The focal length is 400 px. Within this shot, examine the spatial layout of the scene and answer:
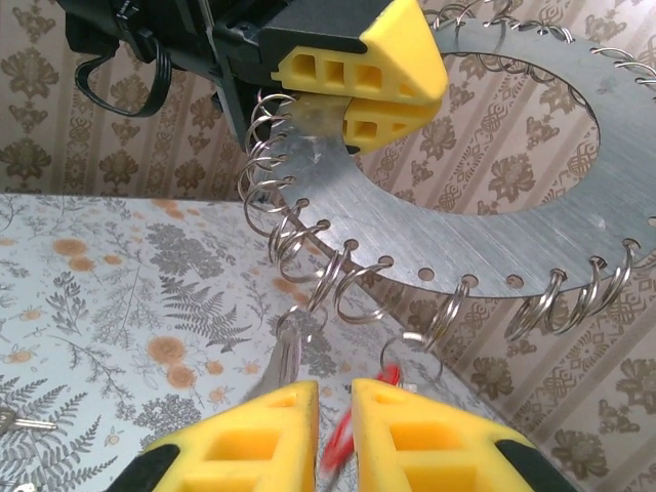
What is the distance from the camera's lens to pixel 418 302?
703 mm

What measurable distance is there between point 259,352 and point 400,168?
1.349 feet

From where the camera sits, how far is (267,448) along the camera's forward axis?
7.2 cm

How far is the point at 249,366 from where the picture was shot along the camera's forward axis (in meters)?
0.474

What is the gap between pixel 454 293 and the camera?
10.5cm

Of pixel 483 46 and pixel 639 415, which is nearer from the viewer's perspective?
pixel 483 46

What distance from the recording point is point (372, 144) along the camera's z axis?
0.572ft

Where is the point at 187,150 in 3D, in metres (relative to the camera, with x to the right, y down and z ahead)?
(-0.292, -0.194, 0.810)

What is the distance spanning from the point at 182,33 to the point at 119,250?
47.0cm

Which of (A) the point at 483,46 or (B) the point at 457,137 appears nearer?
(A) the point at 483,46

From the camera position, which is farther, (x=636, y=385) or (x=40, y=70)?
(x=40, y=70)

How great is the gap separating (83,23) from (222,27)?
0.308 ft

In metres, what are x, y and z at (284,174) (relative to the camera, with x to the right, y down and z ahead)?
(-0.016, -0.024, 0.135)

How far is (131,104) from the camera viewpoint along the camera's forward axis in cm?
69.5

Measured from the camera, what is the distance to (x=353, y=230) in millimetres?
119

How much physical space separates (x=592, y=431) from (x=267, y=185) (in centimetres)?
60.0

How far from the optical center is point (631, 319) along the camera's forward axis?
494mm
